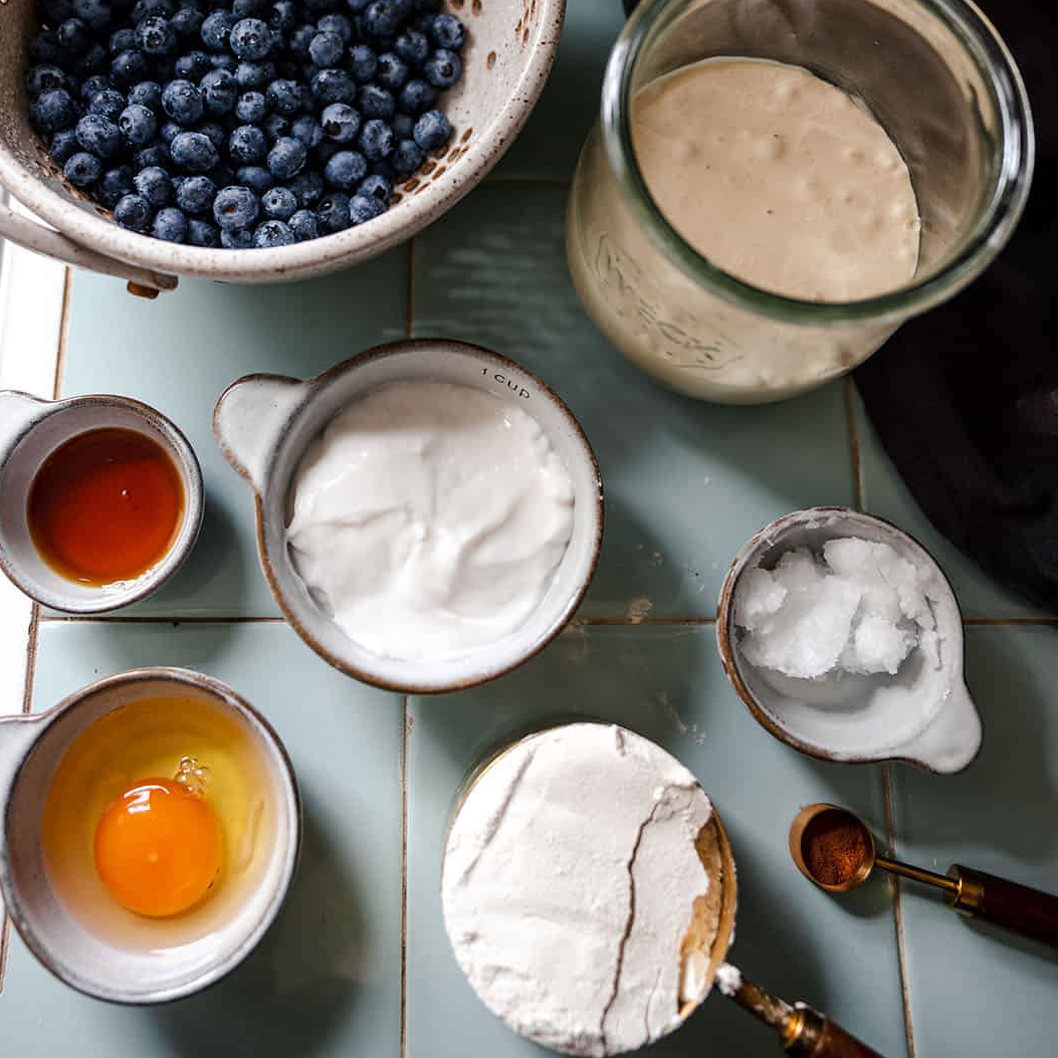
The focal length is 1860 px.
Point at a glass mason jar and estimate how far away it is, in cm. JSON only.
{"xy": [844, 48], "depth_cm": 52.6}
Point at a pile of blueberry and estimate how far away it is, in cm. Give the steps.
Pixel: (241, 51)
Endpoints: (30, 99), (452, 15)
Size in pixels = sqrt((452 - 30)**2 + (99 - 15)**2) = 430 px
Actual size ~ 12.4 cm
Distance from the camera = focal length * actual size / size in pixels = 1860 * 12.4 / 430 = 53.6 cm
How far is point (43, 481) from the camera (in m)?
0.545
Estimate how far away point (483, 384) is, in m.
0.540
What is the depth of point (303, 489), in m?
0.530
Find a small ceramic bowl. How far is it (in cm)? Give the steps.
Pixel: (306, 412)
Endpoints: (228, 388), (575, 611)
Size in pixels = sqrt((575 - 228)**2 + (611 - 388)**2) = 412 px
Actual size ~ 11.6 cm
Distance from the camera = focal length * actual size / size in pixels = 1860 * 11.6 / 412 = 52.4 cm
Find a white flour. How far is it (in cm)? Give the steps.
Pixel: (578, 888)
Endpoints: (578, 1054), (581, 722)
Size in pixels = sqrt((581 - 578)**2 + (1054 - 722)**2) = 332 px
Actual size ~ 9.2 cm
Distance from the camera = focal length * actual size / size in pixels = 1860 * 9.2 / 332 = 51.5 cm
